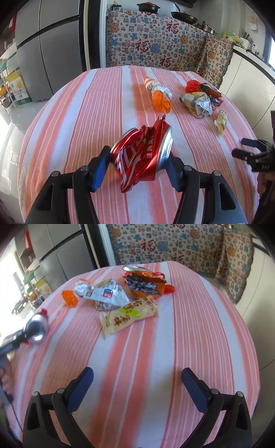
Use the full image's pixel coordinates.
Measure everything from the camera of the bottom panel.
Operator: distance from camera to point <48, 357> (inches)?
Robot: Seen from the camera, point <48, 357> lies at a depth of 5.8 in.
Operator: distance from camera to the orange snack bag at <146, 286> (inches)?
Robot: Seen from the camera, the orange snack bag at <146, 286> lies at a depth of 6.8 in.
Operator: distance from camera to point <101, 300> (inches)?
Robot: Seen from the camera, point <101, 300> lies at a depth of 6.4 in.
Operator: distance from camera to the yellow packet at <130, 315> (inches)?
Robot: Seen from the camera, the yellow packet at <130, 315> lies at a depth of 5.6 in.
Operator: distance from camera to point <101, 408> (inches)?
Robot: Seen from the camera, point <101, 408> lies at a depth of 3.9 in.
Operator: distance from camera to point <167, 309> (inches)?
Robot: Seen from the camera, point <167, 309> lies at a depth of 6.7 in.
